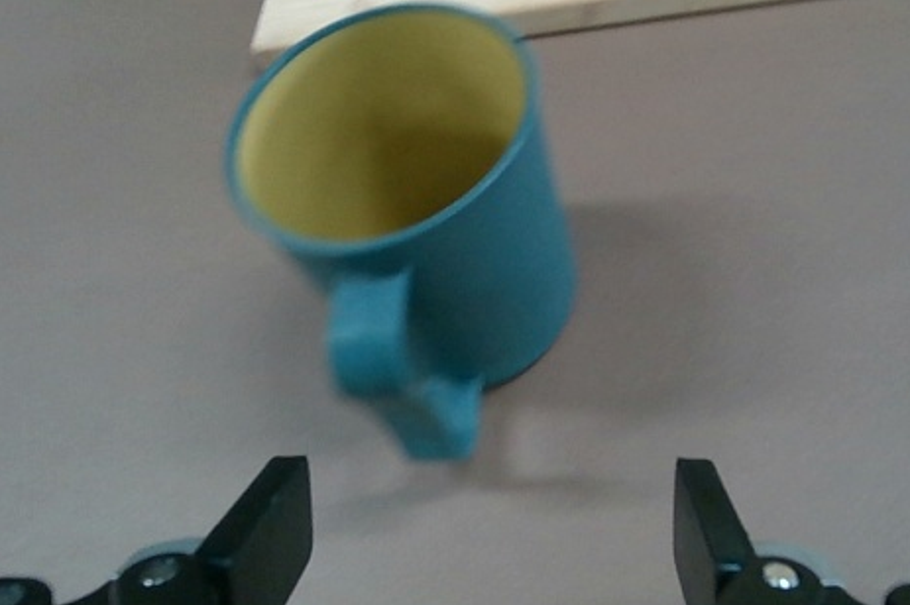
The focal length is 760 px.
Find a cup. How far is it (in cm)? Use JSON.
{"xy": [405, 197], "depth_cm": 27.4}
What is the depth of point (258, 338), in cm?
27.7
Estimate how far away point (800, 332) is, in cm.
24.2
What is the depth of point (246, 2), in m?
0.392
